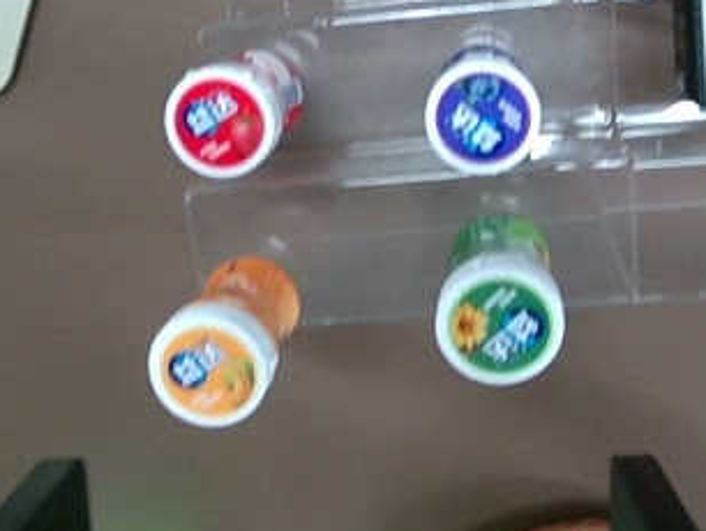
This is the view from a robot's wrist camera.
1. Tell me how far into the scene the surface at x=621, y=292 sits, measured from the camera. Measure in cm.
~60.6 cm
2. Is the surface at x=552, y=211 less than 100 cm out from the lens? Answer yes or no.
yes
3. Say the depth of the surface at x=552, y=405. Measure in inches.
~25.3 in
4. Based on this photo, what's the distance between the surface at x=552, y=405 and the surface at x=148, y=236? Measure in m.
~0.311 m
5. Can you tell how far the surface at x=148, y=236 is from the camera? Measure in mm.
~644 mm
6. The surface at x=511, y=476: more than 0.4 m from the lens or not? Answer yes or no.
yes
